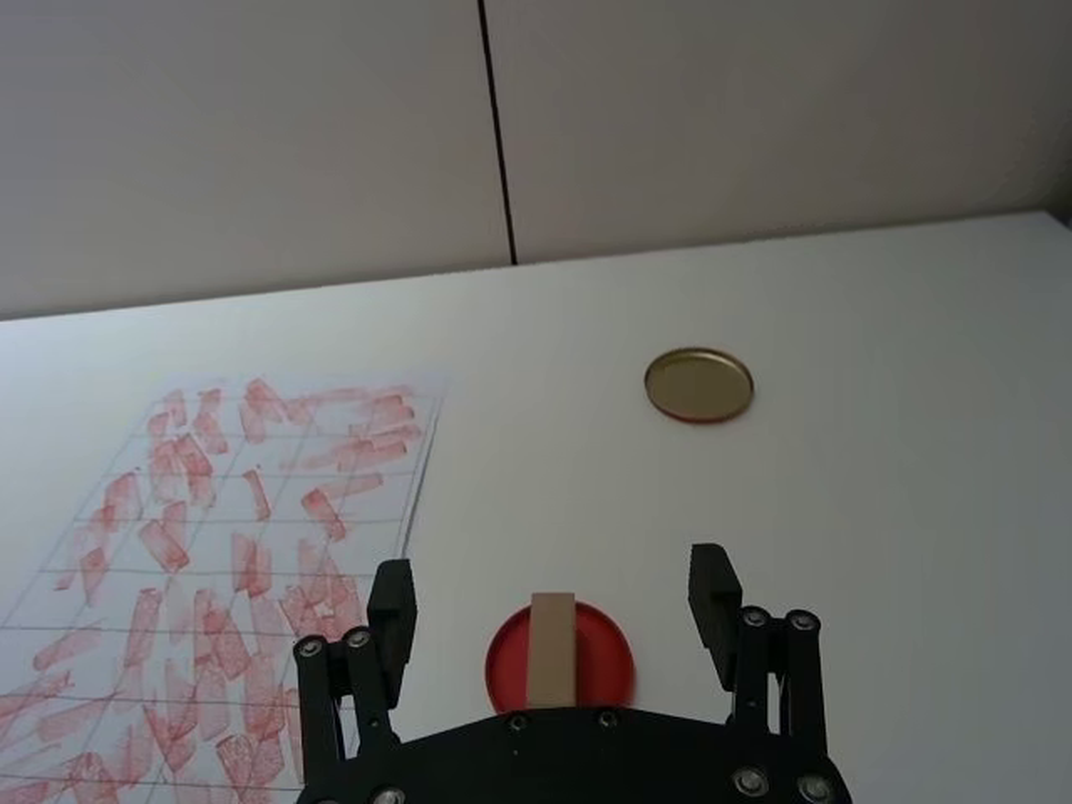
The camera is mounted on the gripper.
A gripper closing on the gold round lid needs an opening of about 6.5 cm.
